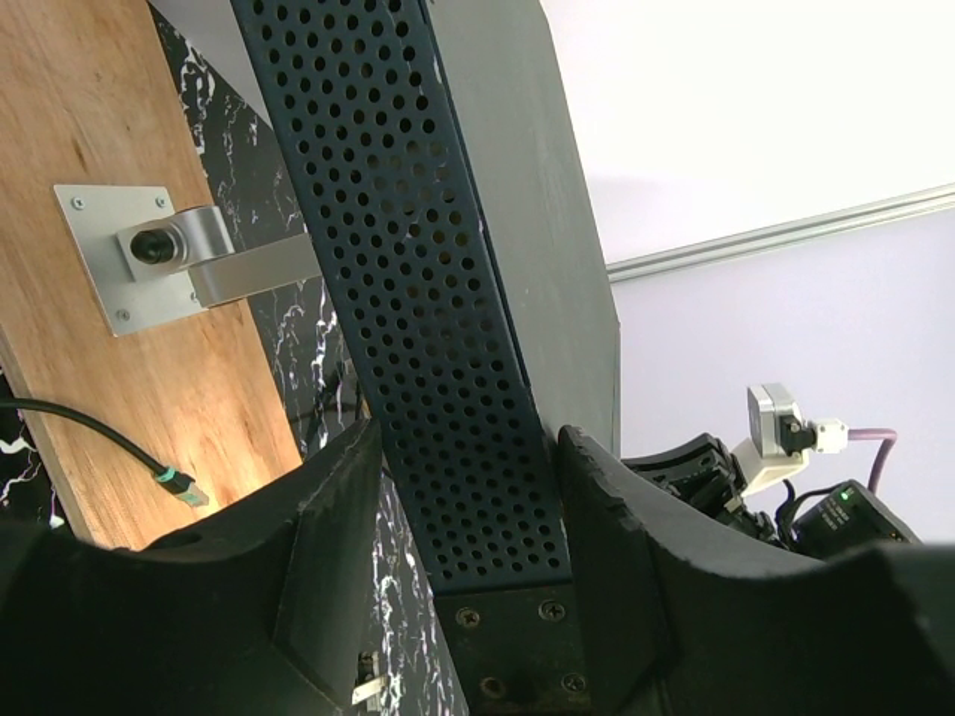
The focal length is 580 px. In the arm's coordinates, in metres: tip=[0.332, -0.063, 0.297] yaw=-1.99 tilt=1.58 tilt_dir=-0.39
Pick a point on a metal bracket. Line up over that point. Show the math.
Metal bracket: at (160, 264)
Where the gripper would land: (472, 438)
Offset right in the image ≈ 0.043 m (measured parallel to the ground, though from here the point appears left of the landing spot)
Offset up in the image ≈ 0.225 m
Image right, in the arm's axes = (cos(yaw), sin(yaw)) = (cos(-1.99), sin(-1.99)) = (-0.407, -0.913)
Image up, in the arm's axes = (-sin(yaw), cos(yaw)) = (0.913, -0.407)
Move = offset right × image right + offset up × image up = 0.043 × (-0.407, -0.913) + 0.225 × (0.913, -0.407) = (0.188, -0.131) m
New position = tip + move = (0.332, -0.063) + (0.188, -0.131) = (0.520, -0.194) m
Length of the move = √(0.188² + (-0.131)²) = 0.229 m
Lined up before the move (within 0.02 m)? 0.229 ≥ 0.02, so no
